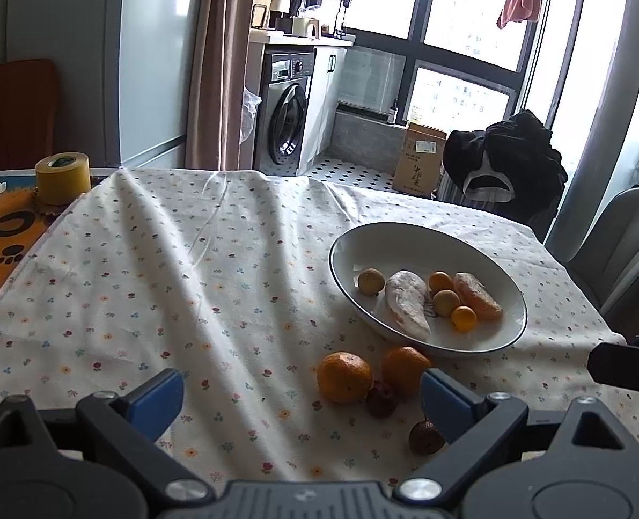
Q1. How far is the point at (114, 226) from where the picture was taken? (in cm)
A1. The distance from the camera to the point at (114, 226) is 42.6 cm.

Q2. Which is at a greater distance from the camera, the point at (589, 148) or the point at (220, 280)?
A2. When the point at (589, 148) and the point at (220, 280) are compared by camera distance, the farther is the point at (589, 148).

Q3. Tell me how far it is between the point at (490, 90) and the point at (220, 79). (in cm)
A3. The distance from the point at (490, 90) to the point at (220, 79) is 217.4 cm.

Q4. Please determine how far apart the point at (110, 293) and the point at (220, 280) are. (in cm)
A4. The distance separating the point at (110, 293) and the point at (220, 280) is roughly 10.8 cm.

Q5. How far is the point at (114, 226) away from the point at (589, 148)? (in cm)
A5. Going straight from the point at (114, 226) to the point at (589, 148) covers 144.6 cm.

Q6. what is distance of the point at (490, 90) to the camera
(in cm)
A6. The estimated depth of the point at (490, 90) from the camera is 253.7 cm.

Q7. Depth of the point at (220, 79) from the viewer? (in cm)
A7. The camera sees the point at (220, 79) at a depth of 118.3 cm.

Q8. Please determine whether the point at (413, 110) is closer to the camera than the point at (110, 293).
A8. nope

